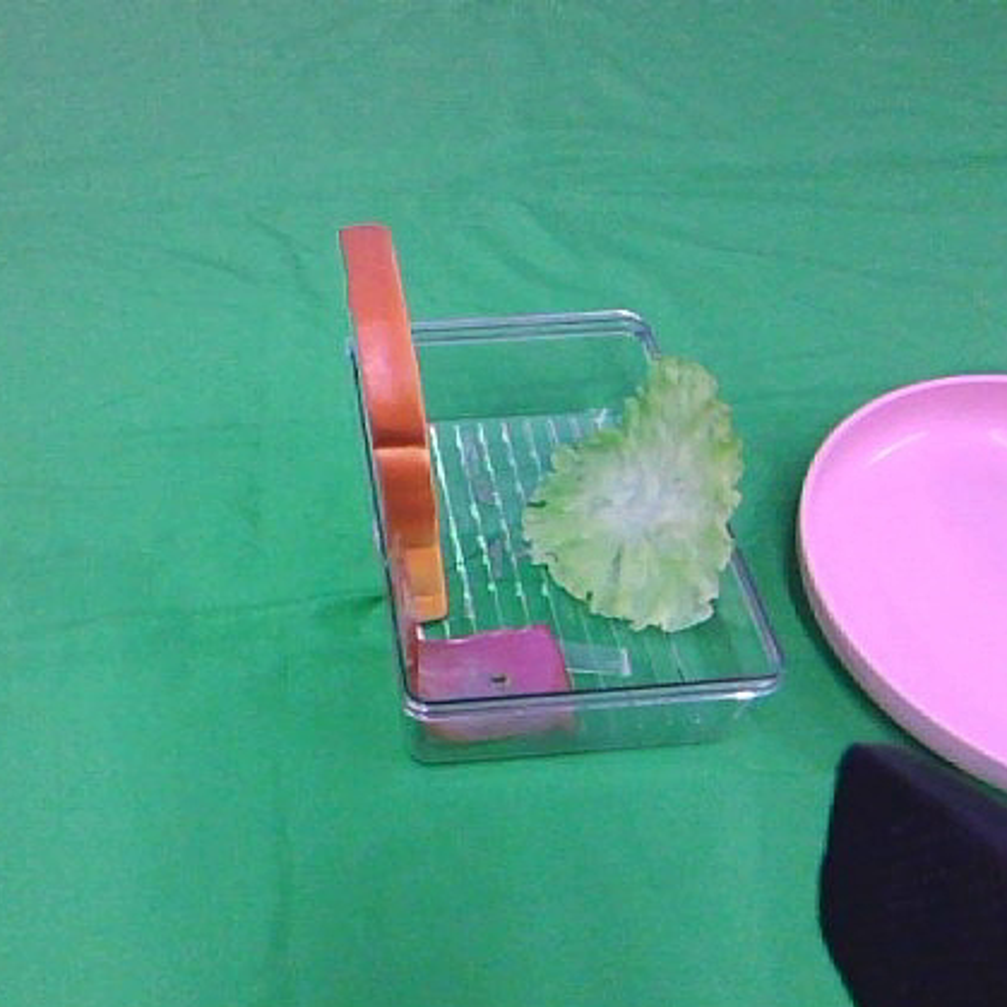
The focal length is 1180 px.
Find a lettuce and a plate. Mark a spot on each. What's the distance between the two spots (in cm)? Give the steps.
Lettuce: at (633, 503), depth ≈ 49.4 cm
Plate: at (960, 522), depth ≈ 50.4 cm
Gap across the image ≈ 13.9 cm
Depth gap = 50.4 − 49.4 = 1.0 cm
Straight-line distance = √(gap across the image² + depth gap²) = √(13.9² + 1.0²) = 13.9 cm
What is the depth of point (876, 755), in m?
0.114
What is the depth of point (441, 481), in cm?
52.1
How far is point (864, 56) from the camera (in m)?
0.754
